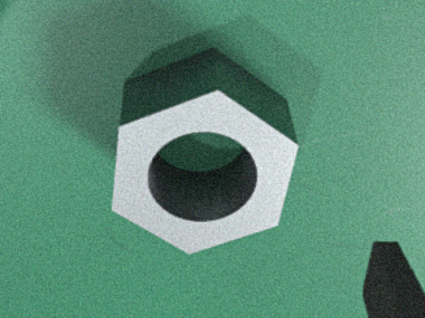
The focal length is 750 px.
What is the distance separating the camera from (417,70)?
177mm

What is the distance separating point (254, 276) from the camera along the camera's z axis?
0.692 ft

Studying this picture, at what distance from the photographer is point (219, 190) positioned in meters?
0.18

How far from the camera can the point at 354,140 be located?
0.19 m

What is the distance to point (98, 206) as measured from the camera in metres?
0.20

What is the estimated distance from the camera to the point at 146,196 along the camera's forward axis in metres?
0.17

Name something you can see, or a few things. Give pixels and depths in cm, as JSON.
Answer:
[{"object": "nut", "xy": [210, 193], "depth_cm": 18.2}]

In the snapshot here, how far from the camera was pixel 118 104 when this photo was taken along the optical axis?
0.585 feet
